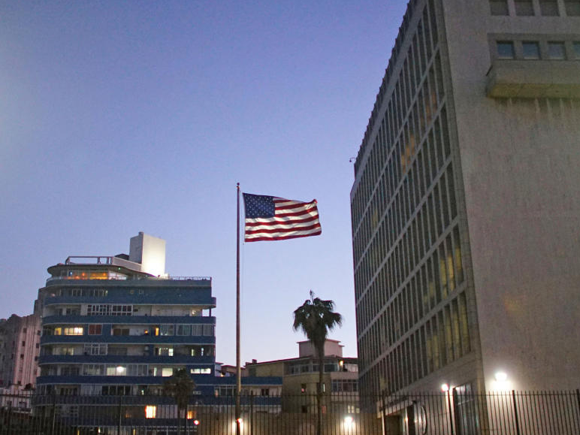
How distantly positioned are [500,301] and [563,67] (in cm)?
1424

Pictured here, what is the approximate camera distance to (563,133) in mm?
40930

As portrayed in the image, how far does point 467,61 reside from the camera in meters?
42.2

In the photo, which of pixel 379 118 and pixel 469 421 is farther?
pixel 379 118

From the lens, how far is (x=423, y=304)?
163 feet

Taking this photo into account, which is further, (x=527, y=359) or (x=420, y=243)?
(x=420, y=243)

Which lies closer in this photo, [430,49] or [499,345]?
[499,345]

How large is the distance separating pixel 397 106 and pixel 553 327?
25824 mm

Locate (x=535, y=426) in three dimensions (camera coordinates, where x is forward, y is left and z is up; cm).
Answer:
(3154, -1117, -953)

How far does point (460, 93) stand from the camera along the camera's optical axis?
41.5 metres

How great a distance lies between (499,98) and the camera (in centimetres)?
4135

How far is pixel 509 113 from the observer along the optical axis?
41144 mm

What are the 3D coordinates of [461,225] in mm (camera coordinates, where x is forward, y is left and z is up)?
(39549, -9821, -436)

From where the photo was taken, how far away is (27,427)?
72.8ft

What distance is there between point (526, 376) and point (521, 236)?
7689mm

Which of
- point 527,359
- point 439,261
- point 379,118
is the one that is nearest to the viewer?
point 527,359

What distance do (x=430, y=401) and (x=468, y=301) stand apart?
11.4 m

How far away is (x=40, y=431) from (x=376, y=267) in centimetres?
5066

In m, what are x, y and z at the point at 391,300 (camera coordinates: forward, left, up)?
(61.27, -9.04, -7.36)

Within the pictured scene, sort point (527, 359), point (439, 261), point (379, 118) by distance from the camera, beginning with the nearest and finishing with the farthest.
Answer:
point (527, 359) → point (439, 261) → point (379, 118)

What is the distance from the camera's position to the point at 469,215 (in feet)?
128

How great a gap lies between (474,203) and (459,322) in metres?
7.09

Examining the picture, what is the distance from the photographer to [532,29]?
42.9 m
